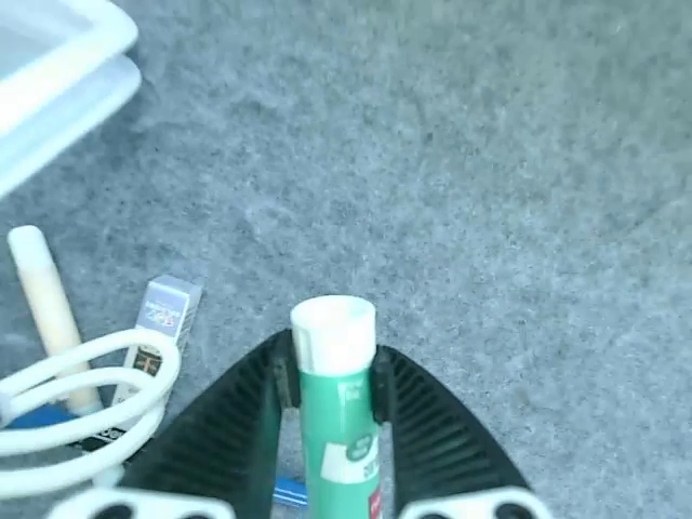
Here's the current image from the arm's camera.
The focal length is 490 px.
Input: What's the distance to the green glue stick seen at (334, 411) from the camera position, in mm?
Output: 119 mm.
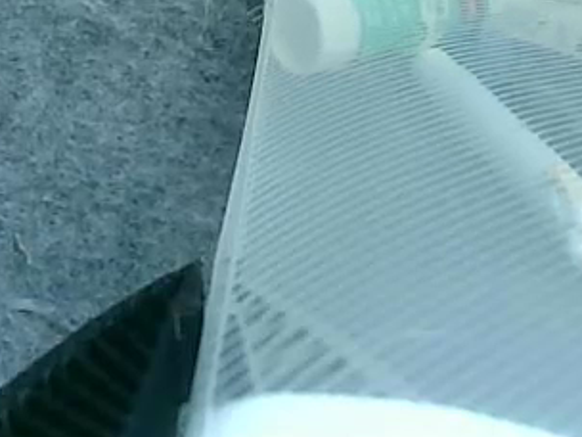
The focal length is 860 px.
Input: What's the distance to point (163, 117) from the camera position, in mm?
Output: 259 mm.
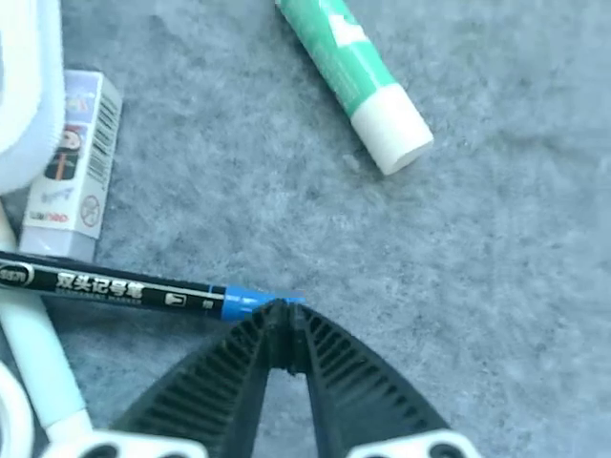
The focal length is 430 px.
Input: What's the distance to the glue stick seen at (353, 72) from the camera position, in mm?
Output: 140 mm.
